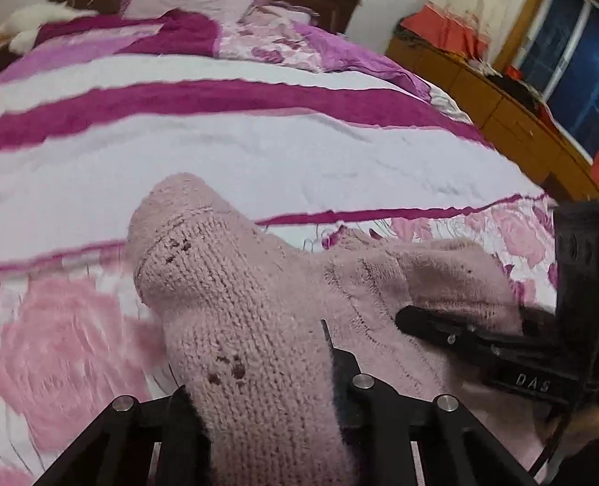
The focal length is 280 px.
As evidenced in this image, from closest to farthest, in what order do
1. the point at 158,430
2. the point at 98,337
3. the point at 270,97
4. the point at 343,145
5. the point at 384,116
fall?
the point at 158,430
the point at 98,337
the point at 343,145
the point at 270,97
the point at 384,116

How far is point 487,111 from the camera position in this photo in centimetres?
131.8

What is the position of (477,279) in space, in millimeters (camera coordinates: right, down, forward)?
(107, 20, 142)

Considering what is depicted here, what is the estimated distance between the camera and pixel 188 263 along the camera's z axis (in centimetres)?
8.5

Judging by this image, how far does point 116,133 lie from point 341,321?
294mm

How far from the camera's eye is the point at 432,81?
161.4cm

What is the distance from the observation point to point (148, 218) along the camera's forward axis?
0.098 metres

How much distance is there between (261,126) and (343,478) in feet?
1.159

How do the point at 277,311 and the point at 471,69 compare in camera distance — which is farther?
the point at 471,69

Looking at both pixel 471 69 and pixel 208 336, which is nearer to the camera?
pixel 208 336

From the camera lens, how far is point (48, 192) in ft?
0.560

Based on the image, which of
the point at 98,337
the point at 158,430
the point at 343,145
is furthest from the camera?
the point at 343,145

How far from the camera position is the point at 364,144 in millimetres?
382

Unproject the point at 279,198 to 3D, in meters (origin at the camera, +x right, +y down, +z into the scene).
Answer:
(-0.018, -0.041, 0.250)

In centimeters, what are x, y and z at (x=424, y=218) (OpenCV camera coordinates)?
(14.9, -3.0, 31.0)

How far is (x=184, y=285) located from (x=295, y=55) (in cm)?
74.6

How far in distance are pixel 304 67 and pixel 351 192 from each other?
19.52 inches

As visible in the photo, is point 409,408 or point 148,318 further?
point 148,318

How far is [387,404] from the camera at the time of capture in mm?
66

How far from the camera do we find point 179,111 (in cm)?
30.6

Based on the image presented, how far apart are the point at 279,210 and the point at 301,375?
0.185 metres

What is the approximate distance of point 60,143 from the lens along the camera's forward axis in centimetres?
21.4

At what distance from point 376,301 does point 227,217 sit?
104 millimetres
